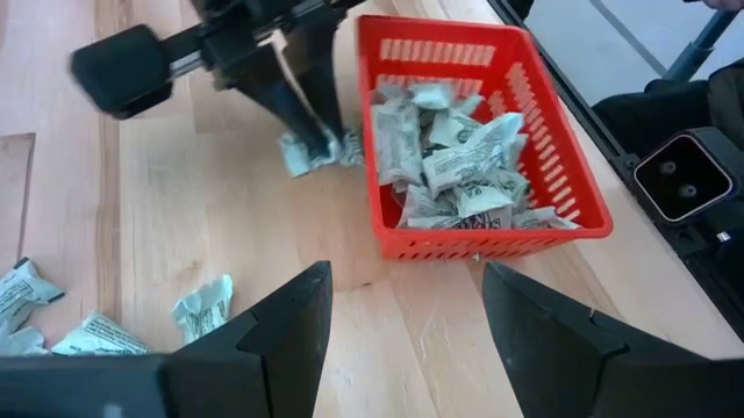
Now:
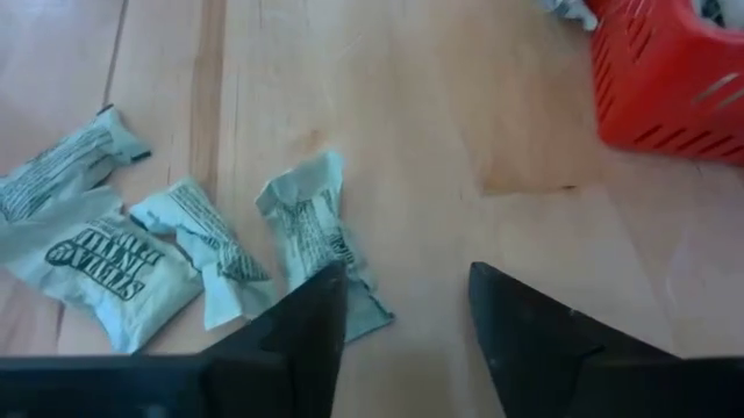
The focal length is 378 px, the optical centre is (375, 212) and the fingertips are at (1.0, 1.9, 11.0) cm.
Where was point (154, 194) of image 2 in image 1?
[73, 330]
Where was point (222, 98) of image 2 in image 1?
[121, 241]
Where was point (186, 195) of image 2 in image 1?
[98, 326]
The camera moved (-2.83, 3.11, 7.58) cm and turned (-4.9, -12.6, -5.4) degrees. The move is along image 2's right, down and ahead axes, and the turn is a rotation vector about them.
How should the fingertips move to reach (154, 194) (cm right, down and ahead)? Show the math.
In image 1: (73, 330)
Lens distortion: small
Corrected for the turn = (73, 330) rotated by (4.9, 12.6, 5.4) degrees = (188, 261)
Shift in y = 261 - 194 = 67 px
Pixels from centre = 261 - 212 = 49 px
Depth = (focal length · move down - pixels from centre · move ahead) / shift = (378 · 3.11 - 49 · 7.58) / 67 = (1175.58 - 371.42) / 67 = 804.16 / 67 = 12.0 cm
Right of the camera = (x - centre x) · depth / focal length = (154 - 375) · 12.0 / 378 = -7.0 cm
Down from the camera = (y - centre y) · depth / focal length = (194 - 212) · 12.0 / 378 = -0.6 cm
Offset = (right, down, depth) - fingertips = (-7.0, -0.6, 12.0) - (1.0, 1.9, 11.0) = (-8.0, -2.5, 1.0) cm
Between the fingers? no
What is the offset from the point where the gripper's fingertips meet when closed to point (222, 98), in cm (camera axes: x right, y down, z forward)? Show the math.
In image 1: (121, 241)
Lens distortion: small
Corrected for the turn = (121, 241) rotated by (4.9, 12.6, 5.4) degrees = (228, 189)
Shift in y = 189 - 98 = 91 px
Pixels from centre = 189 - 212 = -23 px
Depth = (focal length · move down - pixels from centre · move ahead) / shift = (378 · 3.11 - (-23) · 7.58) / 91 = (1175.58 - (-174.34)) / 91 = 1349.92 / 91 = 14.8 cm
Right of the camera = (x - centre x) · depth / focal length = (222 - 375) · 14.8 / 378 = -6.0 cm
Down from the camera = (y - centre y) · depth / focal length = (98 - 212) · 14.8 / 378 = -4.5 cm
Offset = (right, down, depth) - fingertips = (-6.0, -4.5, 14.8) - (1.0, 1.9, 11.0) = (-7.0, -6.4, 3.8) cm
Between the fingers? no
